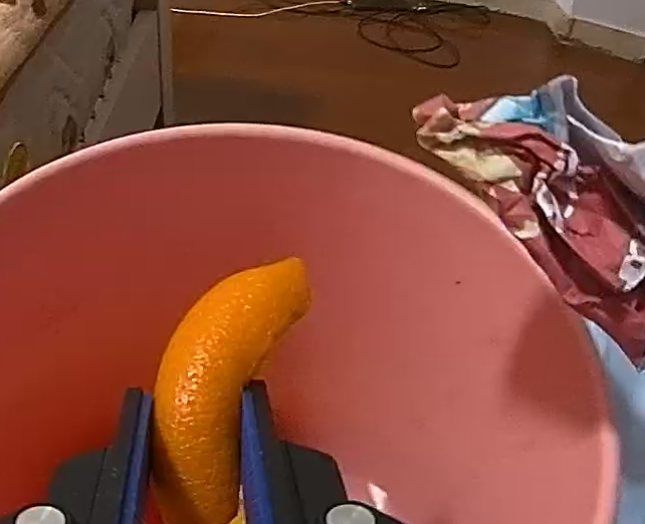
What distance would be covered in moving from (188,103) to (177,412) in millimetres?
1116

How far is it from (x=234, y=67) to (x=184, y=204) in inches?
43.00

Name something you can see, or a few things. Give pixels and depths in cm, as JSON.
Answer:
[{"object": "orange peel", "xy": [222, 377], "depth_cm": 11.7}, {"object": "pink bin", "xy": [31, 287], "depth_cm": 21.1}]

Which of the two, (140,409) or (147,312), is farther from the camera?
(147,312)

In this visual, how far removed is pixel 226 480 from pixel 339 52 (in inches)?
52.52

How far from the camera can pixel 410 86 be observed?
1283 millimetres

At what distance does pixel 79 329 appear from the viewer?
23.8 centimetres

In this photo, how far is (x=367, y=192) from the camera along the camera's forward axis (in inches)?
9.36

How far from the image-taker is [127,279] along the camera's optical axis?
0.806ft

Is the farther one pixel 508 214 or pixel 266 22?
pixel 266 22

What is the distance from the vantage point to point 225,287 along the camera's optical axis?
133 mm

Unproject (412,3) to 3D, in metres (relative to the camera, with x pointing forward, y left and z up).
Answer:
(1.556, -0.265, 0.685)

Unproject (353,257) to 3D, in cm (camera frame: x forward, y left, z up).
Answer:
(25.3, -1.3, 0.2)

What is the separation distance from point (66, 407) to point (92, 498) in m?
0.178

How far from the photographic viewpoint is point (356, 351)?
0.285 metres

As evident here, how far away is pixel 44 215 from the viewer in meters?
0.208

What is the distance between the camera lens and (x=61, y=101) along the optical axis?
47.8 centimetres

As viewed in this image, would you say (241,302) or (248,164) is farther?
(248,164)
